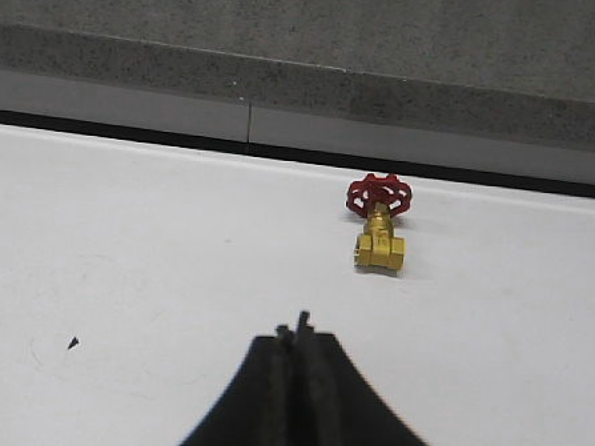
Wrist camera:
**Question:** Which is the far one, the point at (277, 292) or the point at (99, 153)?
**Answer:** point at (99, 153)

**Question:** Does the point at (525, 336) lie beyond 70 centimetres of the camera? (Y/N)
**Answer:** N

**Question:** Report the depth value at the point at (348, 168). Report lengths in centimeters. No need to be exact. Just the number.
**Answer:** 60

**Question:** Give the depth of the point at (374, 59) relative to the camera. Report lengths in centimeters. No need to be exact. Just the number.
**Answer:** 55

